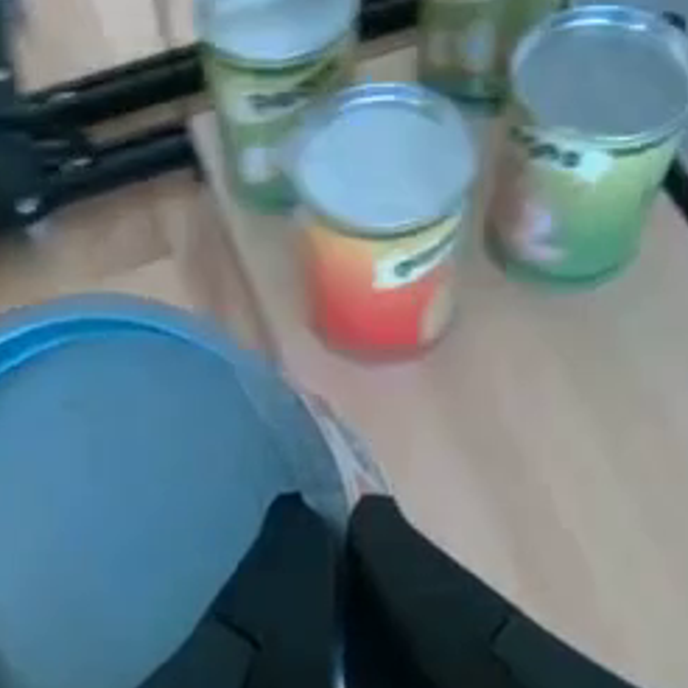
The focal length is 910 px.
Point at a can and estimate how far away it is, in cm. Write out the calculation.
Location: (278, 1)
Edges: (205, 78), (350, 78)
Size in the image = 350 - 205 = 145 px
True size ≈ 6.2 cm
Distance from the camera = focal length * true size / size in the image = 910 * 6.2 / 145 = 38.9 cm
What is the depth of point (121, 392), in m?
0.136
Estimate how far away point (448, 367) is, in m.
0.396
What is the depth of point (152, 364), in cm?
13.5
